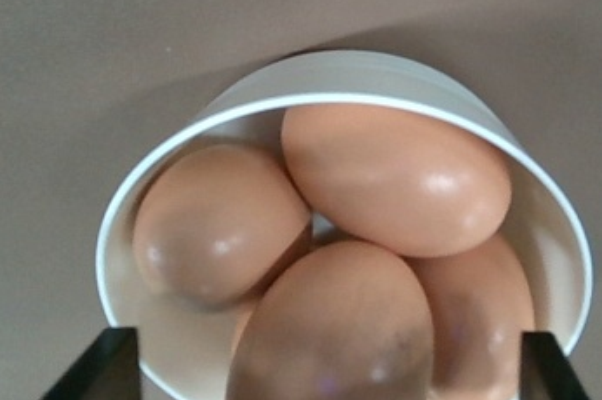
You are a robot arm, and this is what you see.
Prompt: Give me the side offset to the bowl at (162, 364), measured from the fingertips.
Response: Left 4.8 cm

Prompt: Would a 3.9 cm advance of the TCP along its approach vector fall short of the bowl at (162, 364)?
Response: No

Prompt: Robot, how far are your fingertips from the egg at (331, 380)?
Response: 2.5 cm

